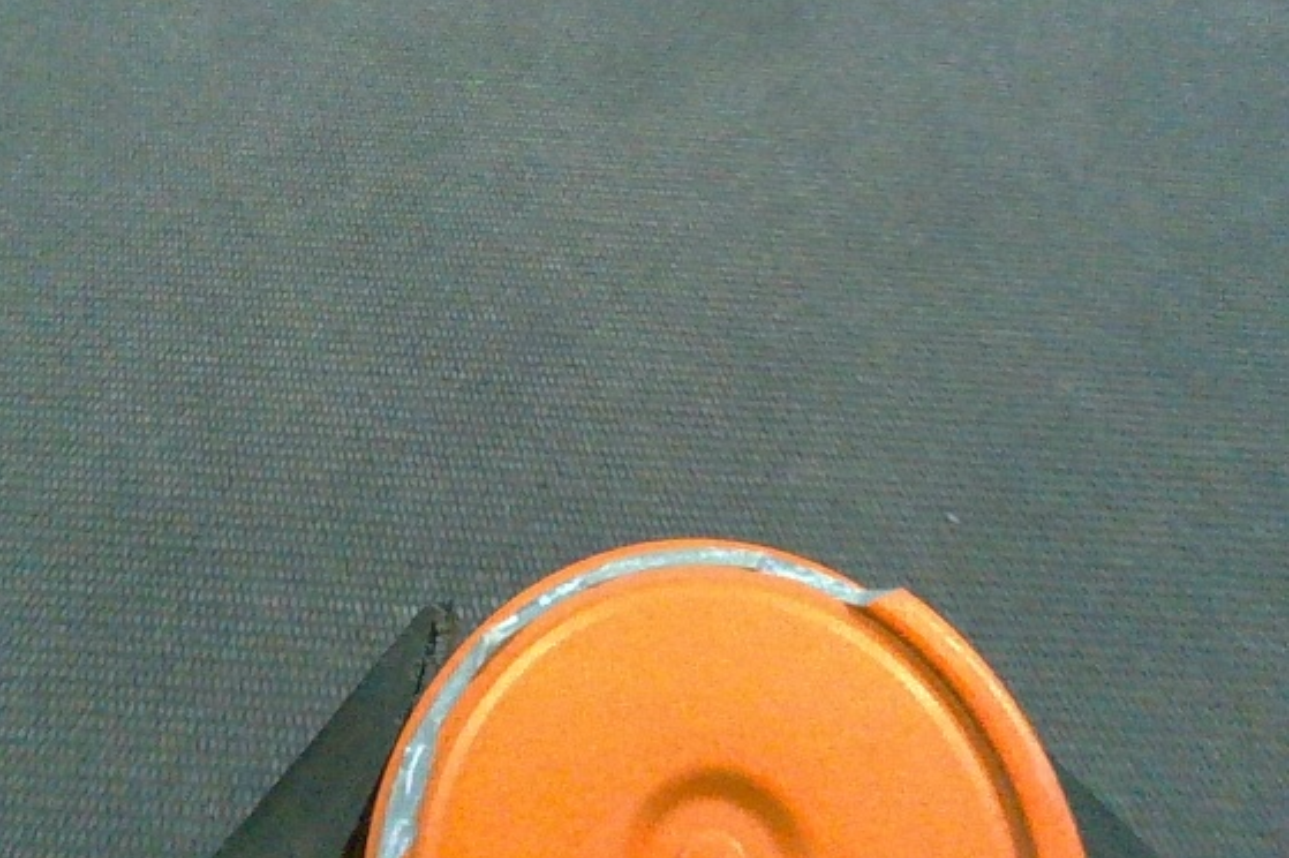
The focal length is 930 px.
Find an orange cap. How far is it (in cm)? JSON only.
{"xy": [697, 725], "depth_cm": 6.5}
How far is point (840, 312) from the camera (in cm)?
19.5
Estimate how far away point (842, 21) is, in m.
0.251
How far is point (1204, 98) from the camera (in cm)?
23.8
